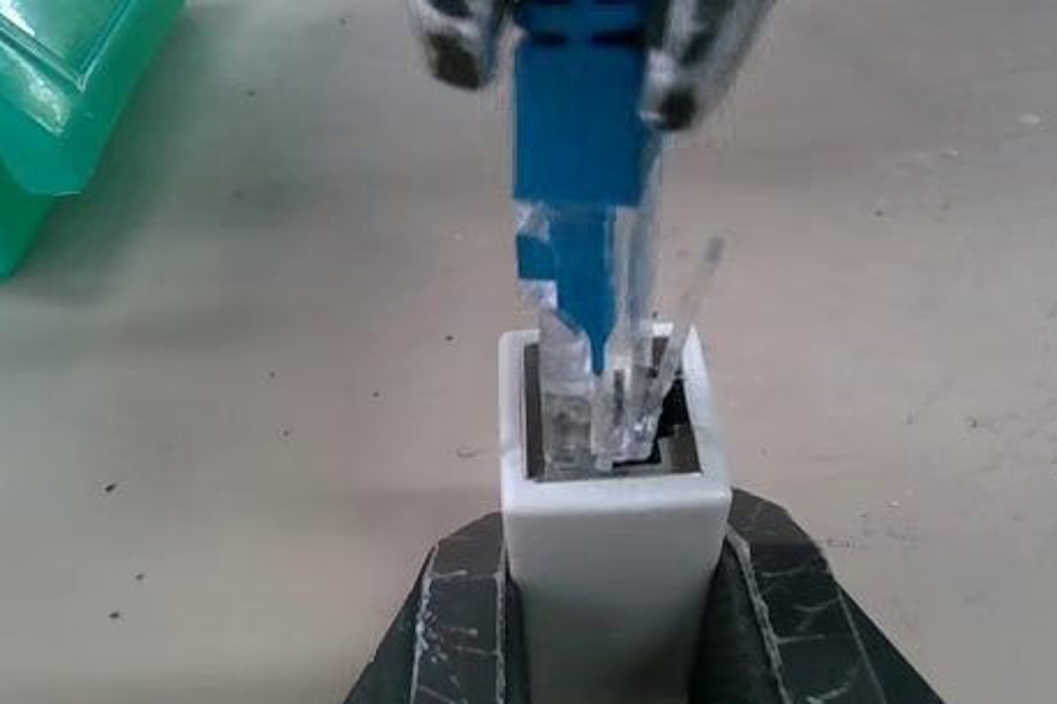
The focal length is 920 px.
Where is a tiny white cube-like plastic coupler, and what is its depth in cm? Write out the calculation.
Position in the image: (615, 555)
Edge pixels: (504, 522), (726, 516)
Size in the image = sqrt((726 - 504)^2 + (522 - 516)^2) = 222 px
Real size ≈ 1.8 cm
Distance = focal length * real size / size in the image = 920 * 1.8 / 222 = 7.5 cm
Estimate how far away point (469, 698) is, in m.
0.066
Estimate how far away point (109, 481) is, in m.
0.112
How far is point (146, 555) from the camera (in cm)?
10.5
